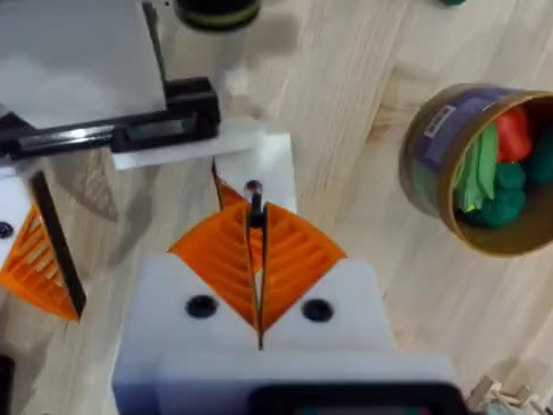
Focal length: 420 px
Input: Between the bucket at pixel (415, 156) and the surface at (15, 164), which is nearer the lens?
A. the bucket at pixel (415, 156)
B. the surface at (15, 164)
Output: B. the surface at (15, 164)
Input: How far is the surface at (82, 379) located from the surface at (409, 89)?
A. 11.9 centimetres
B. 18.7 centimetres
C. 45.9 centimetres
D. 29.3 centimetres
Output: C. 45.9 centimetres
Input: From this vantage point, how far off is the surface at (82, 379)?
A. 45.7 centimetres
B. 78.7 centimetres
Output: A. 45.7 centimetres
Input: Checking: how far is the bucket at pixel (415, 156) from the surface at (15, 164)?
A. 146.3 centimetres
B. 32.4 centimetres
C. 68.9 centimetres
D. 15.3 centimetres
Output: B. 32.4 centimetres
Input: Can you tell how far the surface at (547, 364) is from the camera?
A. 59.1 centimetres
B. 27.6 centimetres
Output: A. 59.1 centimetres
